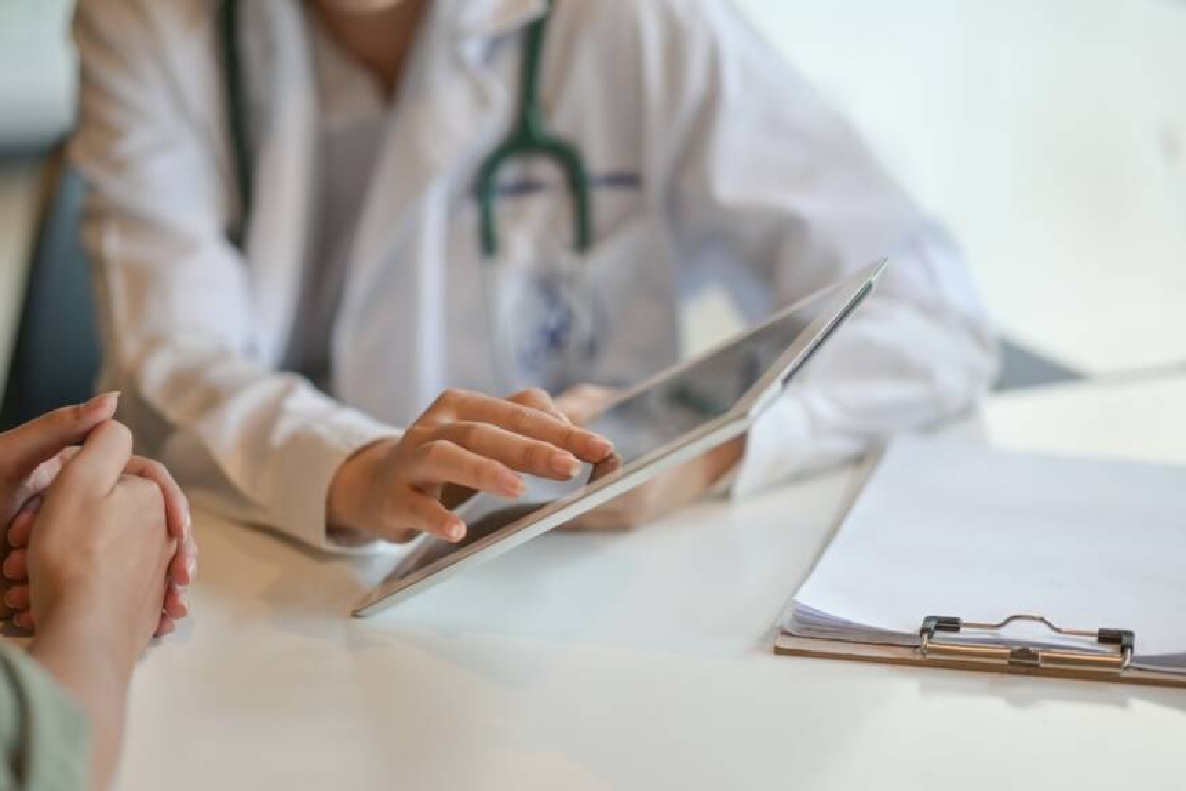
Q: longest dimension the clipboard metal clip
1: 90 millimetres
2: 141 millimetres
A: 1
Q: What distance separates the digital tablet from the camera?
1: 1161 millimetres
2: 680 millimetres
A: 1
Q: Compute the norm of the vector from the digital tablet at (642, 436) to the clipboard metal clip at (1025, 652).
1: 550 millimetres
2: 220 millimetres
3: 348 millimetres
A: 2
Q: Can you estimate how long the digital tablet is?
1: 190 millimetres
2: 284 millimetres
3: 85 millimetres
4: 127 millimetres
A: 2
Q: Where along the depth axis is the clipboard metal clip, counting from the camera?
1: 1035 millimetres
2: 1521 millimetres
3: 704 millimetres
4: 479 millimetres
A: 1
